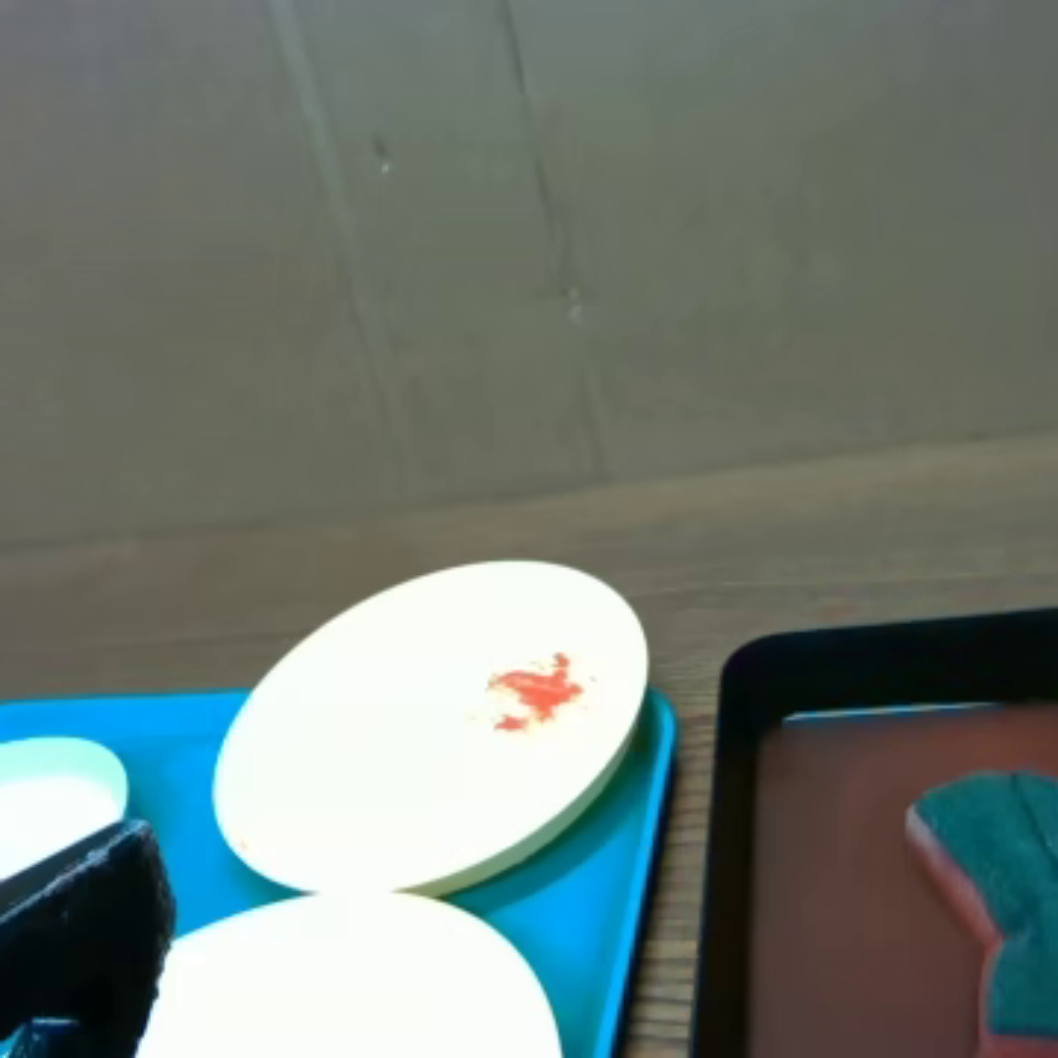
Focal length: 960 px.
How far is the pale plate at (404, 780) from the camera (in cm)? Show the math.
True span ≈ 18.3 cm
Opposite edges: (226, 839), (638, 632)
Apparent span = √((638 - 226)² + (839 - 632)²) = 461 px
Depth = focal length · true span / apparent span = 960 · 18.3 / 461 = 38.1 cm
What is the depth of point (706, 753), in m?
0.39
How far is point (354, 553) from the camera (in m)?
0.64
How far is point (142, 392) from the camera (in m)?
0.70
